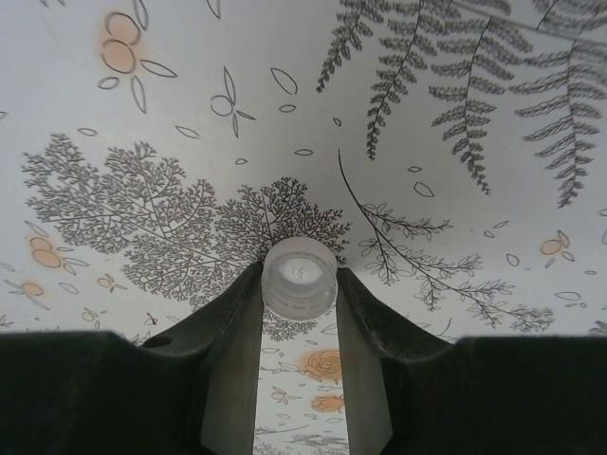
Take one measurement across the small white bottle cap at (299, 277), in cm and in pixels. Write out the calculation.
Actual size ~ 3.2 cm
Edge pixels: (299, 237), (299, 320)
Apparent size = 320 - 237 = 83 px
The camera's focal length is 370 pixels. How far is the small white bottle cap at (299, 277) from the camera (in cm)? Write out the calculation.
Distance from the camera = focal length * actual size / apparent size = 370 * 3.2 / 83 = 14.3 cm
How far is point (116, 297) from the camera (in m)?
0.169
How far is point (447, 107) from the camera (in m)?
0.112
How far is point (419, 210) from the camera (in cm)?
13.5
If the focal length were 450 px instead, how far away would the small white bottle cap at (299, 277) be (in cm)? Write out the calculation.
Distance from the camera = focal length * actual size / apparent size = 450 * 3.2 / 83 = 17.3 cm
